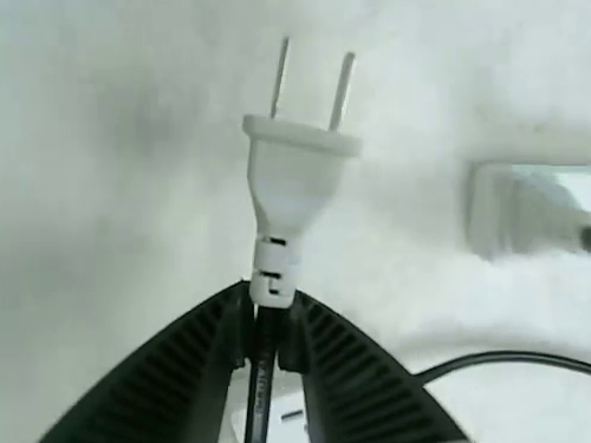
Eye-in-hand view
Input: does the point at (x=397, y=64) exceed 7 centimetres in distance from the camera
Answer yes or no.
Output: yes
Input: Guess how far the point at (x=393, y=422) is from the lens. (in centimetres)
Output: 9.0 centimetres
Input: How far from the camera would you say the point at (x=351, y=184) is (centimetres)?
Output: 15.9 centimetres
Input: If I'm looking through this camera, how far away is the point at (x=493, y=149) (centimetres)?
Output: 15.9 centimetres
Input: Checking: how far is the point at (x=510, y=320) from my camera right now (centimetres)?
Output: 17.0 centimetres
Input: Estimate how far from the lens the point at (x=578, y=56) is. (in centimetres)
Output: 15.5 centimetres
